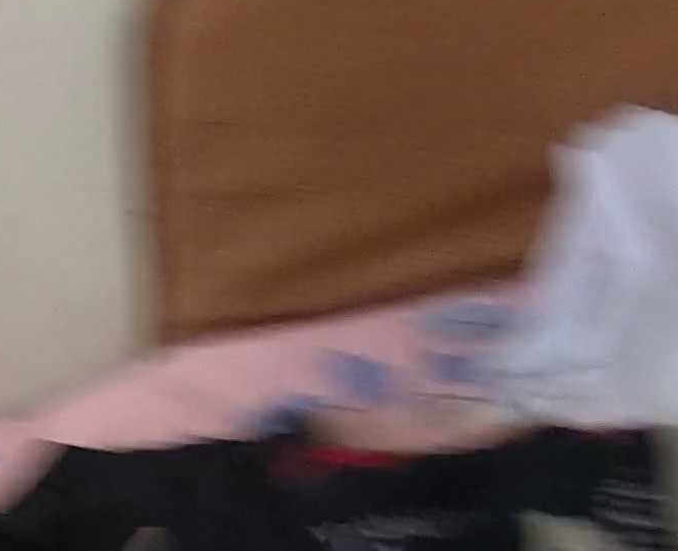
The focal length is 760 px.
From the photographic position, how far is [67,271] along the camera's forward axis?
0.339 m

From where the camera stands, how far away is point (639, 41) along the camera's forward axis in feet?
0.895

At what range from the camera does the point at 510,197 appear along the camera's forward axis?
1.007 feet

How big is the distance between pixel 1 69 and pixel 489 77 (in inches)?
8.29

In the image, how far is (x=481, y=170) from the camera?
30.2cm

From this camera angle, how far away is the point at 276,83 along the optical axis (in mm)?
291

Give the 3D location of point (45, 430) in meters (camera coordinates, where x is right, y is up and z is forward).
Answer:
(-0.145, -0.074, 0.349)

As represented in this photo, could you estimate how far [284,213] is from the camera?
317 millimetres

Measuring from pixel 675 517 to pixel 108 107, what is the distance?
0.276 metres

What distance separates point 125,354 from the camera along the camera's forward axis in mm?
353

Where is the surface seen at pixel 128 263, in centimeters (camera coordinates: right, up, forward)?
(-9.7, 0.7, 34.4)

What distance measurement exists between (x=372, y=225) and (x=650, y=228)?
128mm

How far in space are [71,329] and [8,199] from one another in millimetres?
70

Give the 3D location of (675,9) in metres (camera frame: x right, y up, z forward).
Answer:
(0.133, 0.109, 0.267)

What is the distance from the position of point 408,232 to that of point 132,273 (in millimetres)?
128

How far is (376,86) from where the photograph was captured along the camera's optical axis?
0.952 ft

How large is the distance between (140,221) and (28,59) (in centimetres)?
9.2

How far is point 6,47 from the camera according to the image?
30.9 centimetres
